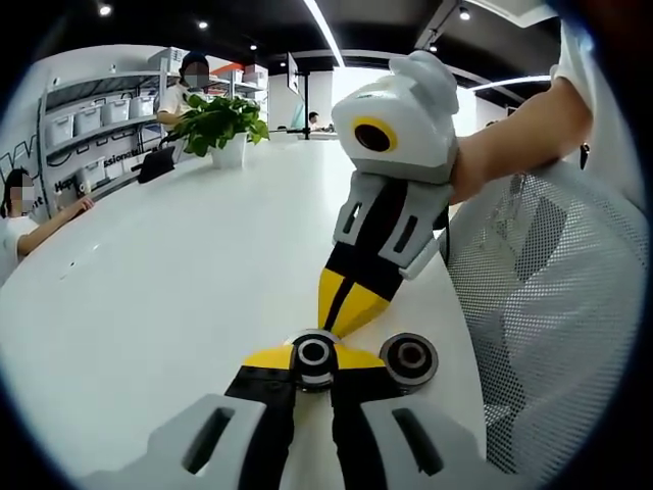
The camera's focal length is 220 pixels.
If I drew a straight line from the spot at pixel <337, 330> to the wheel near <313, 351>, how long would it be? 0.023 m
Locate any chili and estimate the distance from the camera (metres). not in frame
